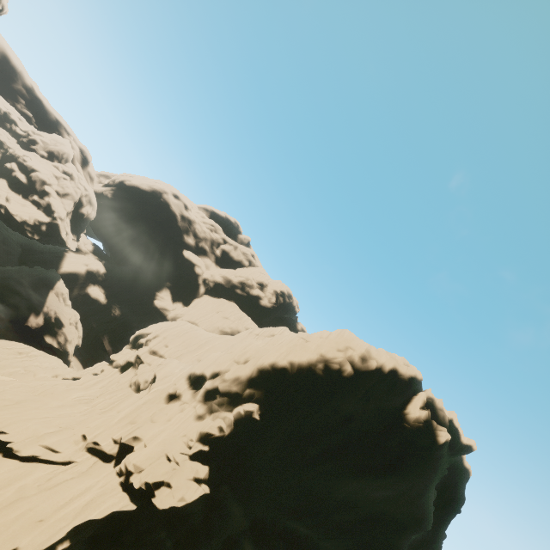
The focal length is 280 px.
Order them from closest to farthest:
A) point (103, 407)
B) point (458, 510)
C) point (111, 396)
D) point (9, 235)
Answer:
point (103, 407) → point (111, 396) → point (458, 510) → point (9, 235)

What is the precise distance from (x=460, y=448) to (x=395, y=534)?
37.3 ft

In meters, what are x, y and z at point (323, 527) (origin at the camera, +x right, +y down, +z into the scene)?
(3.91, 20.32, 22.16)

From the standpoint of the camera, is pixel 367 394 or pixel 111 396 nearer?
pixel 367 394

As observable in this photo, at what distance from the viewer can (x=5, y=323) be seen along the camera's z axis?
47.3 metres

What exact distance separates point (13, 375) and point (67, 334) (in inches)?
997

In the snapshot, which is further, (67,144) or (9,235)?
(67,144)

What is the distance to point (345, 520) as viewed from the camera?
2200 cm

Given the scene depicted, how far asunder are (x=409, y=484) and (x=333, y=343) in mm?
11634

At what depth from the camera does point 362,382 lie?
75.4ft

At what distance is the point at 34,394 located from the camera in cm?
2794

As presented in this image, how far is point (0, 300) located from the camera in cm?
4997

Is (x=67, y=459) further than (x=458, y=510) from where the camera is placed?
No

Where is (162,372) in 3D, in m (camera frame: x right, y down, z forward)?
(-11.83, 10.29, 29.00)

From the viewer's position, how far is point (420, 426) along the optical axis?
21.0 meters

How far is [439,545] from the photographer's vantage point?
103 ft

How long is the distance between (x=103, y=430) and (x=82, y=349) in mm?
67679

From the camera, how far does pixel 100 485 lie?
1703 centimetres

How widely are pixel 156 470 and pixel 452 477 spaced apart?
3211 cm

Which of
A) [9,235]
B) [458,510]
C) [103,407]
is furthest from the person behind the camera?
[9,235]

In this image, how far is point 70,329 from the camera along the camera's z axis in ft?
190

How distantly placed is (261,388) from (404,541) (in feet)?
58.0

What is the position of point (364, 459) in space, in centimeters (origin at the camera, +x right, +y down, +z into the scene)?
(654, 1342, 2002)
